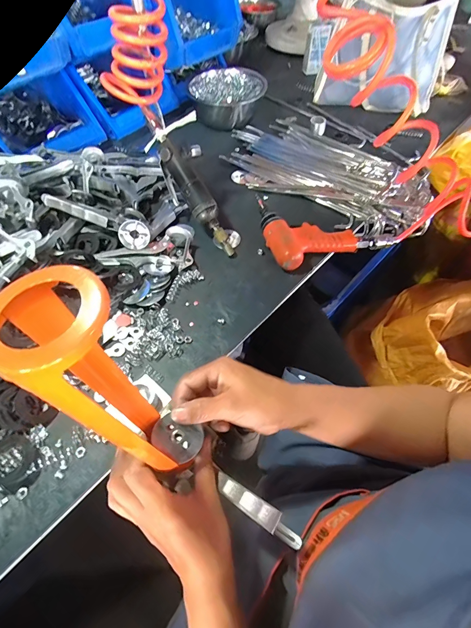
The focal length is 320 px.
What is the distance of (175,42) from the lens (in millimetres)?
681

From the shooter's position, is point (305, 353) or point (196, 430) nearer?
point (196, 430)

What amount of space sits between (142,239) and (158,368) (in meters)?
0.20

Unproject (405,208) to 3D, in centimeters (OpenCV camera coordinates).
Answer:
(29.2, -18.2, 55.6)

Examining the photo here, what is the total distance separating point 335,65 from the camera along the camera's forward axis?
0.40 meters

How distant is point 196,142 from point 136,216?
27.7 cm

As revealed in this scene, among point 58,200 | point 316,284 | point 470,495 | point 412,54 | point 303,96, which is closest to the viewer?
point 470,495

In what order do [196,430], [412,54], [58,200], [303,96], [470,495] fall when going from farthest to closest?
[303,96] → [412,54] → [58,200] → [196,430] → [470,495]

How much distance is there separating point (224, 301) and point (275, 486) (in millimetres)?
270

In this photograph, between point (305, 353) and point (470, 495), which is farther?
point (305, 353)

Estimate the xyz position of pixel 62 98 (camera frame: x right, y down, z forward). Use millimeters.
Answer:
(-390, -484, 727)

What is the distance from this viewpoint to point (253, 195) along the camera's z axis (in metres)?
0.60

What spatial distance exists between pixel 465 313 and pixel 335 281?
1.249 feet

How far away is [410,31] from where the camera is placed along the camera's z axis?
628mm

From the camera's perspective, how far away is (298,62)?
970 millimetres

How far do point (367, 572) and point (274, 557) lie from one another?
13.8 cm

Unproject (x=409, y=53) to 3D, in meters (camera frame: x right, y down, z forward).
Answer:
(0.366, -0.548, 0.680)

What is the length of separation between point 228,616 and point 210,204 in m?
0.48

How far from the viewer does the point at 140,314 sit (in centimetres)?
46.3

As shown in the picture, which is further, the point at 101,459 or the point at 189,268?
the point at 189,268

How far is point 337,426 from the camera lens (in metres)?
0.33

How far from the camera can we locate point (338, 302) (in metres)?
0.67

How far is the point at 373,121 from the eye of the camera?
0.78m
